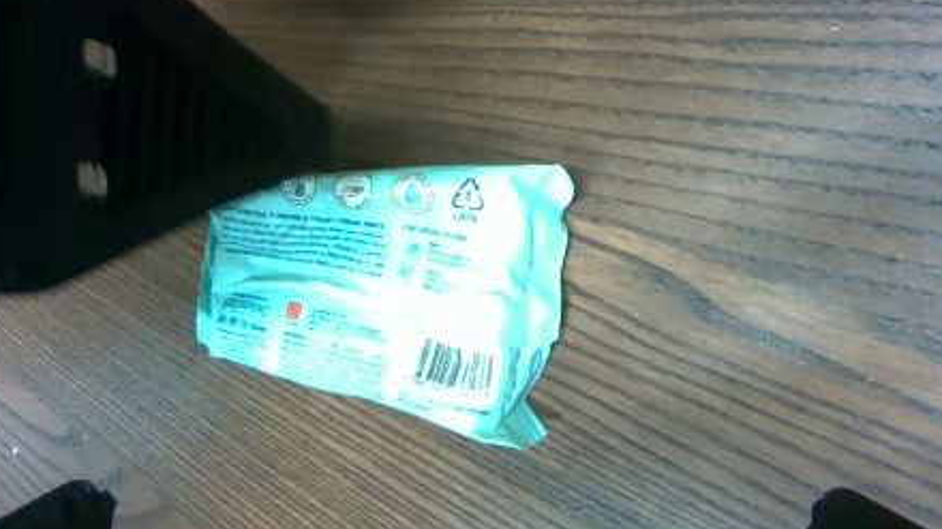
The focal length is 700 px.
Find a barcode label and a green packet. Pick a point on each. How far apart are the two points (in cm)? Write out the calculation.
Barcode label: pixel (457, 369), depth ≈ 20.6 cm
Green packet: pixel (382, 288), depth ≈ 21.3 cm
Difference across the image ≈ 3.3 cm
Depth difference = 21.3 - 20.6 = 0.7 cm
Total distance = sqrt(difference across the image^2 + depth difference^2) = sqrt(3.3^2 + 0.7^2) = 3.4 cm
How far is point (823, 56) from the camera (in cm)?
17.0
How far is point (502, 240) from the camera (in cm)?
19.8
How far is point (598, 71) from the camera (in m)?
0.199
